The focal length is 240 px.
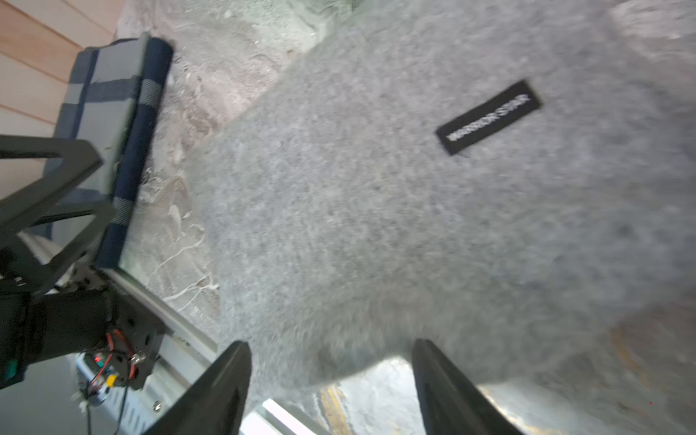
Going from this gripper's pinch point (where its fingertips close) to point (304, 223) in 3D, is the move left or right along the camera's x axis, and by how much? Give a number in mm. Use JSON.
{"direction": "left", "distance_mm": 23}

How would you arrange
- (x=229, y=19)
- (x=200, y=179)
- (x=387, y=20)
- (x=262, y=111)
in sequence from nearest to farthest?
(x=387, y=20), (x=262, y=111), (x=200, y=179), (x=229, y=19)

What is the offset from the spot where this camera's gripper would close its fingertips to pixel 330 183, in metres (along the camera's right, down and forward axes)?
(-0.006, -0.070, 0.062)

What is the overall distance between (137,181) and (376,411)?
1.235ft

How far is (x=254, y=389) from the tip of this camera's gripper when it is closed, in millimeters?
127

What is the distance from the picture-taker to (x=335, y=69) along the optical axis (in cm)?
17.2

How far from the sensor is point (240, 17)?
0.974 ft

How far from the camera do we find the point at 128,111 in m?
0.318

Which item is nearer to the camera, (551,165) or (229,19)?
(551,165)

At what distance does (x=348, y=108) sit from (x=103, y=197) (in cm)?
34.1

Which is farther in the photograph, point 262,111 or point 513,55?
point 262,111

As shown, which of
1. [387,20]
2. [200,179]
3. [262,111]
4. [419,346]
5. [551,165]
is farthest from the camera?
[200,179]

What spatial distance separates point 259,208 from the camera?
181 mm

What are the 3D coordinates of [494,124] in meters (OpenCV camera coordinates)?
(0.083, -0.045, 0.129)

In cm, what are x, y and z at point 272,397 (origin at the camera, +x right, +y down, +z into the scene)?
(-4.7, 12.3, 17.6)

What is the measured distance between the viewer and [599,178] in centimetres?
11.0

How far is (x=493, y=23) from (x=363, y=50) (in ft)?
0.248

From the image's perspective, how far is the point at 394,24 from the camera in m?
0.158

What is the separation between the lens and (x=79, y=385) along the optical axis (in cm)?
30.3

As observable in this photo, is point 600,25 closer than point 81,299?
Yes

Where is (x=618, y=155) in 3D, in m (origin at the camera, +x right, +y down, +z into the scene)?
(0.125, -0.025, 0.108)

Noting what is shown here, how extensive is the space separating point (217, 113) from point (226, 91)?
2.7cm

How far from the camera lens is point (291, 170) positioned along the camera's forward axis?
172 millimetres

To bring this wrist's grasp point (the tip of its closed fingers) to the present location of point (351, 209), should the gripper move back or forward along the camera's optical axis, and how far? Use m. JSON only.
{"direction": "forward", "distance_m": 0.054}

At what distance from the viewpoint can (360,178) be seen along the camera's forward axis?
150 mm

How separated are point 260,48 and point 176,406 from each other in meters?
0.312

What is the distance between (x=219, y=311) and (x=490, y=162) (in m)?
0.254
